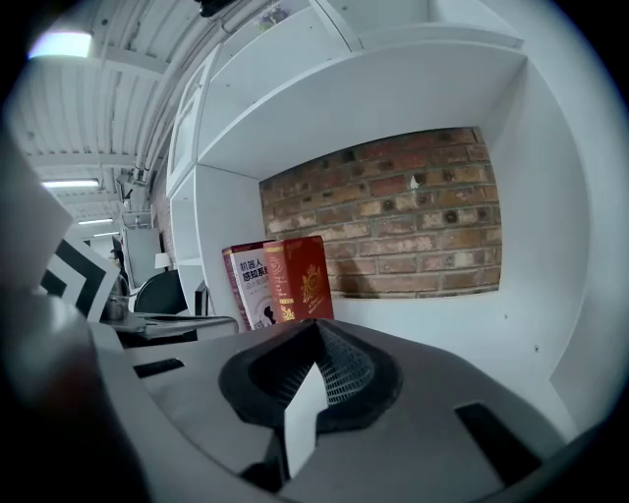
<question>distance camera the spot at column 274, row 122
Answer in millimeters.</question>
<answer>232 millimeters</answer>
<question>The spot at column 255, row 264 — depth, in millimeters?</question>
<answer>370 millimeters</answer>
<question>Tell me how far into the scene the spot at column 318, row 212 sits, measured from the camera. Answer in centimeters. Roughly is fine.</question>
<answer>49 centimeters</answer>
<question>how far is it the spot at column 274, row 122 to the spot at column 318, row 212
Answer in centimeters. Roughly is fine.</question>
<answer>30 centimeters</answer>
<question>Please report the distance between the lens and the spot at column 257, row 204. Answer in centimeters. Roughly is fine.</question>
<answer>49 centimeters</answer>
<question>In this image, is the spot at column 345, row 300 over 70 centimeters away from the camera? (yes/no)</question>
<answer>no</answer>
